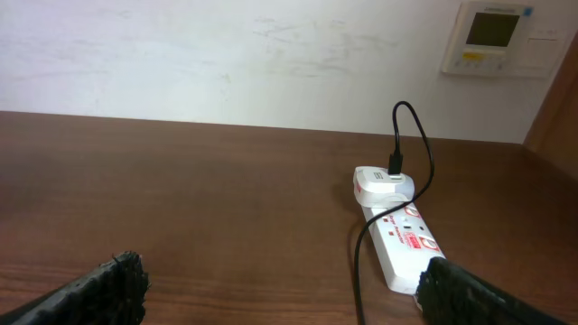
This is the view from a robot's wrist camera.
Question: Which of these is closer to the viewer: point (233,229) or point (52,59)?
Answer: point (233,229)

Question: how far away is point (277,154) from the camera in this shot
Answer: 52.2 cm

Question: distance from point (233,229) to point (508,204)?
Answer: 40.6 cm

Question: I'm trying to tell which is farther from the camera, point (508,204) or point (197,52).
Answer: point (197,52)

